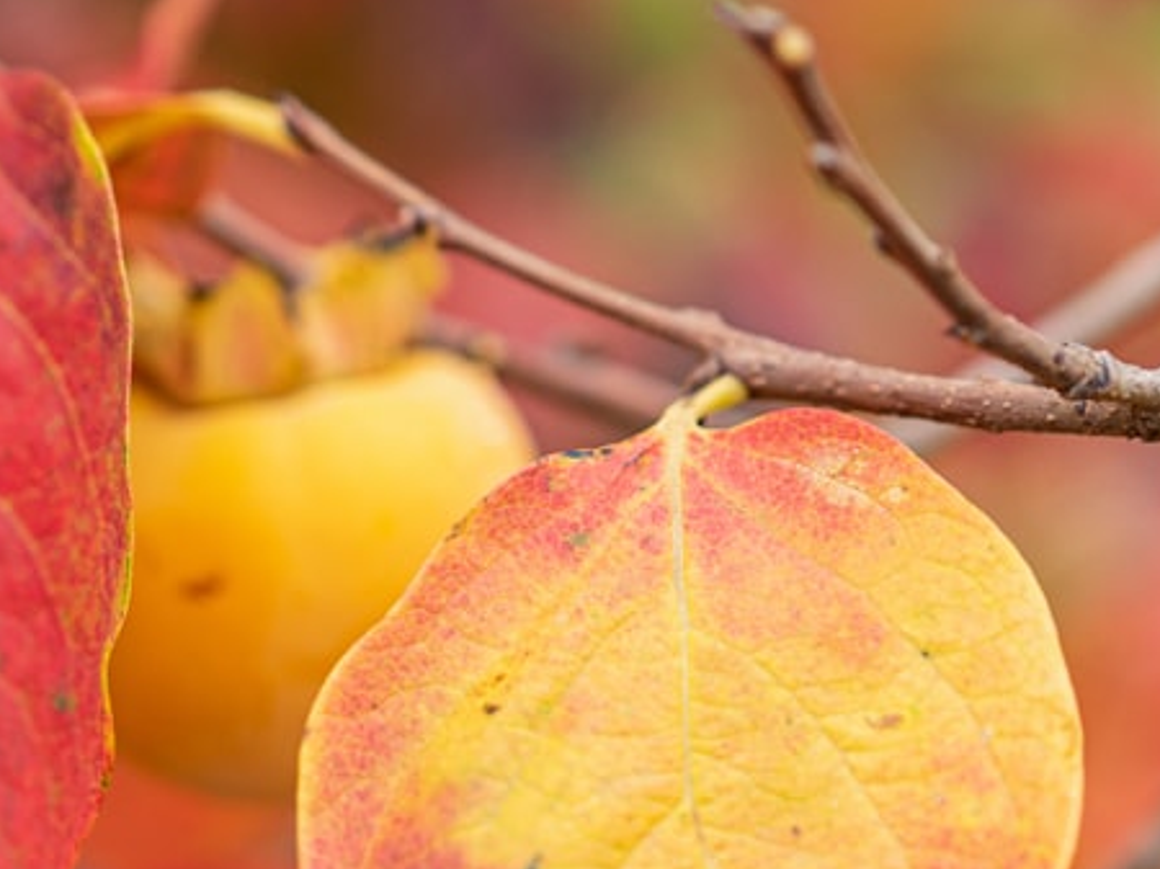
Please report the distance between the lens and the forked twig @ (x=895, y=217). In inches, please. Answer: Roughly 12.7 inches from the viewpoint.
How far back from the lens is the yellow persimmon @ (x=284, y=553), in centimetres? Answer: 37.8 centimetres from the camera.
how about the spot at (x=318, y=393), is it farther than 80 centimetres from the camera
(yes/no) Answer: no
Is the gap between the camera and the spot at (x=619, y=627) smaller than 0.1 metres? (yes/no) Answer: no
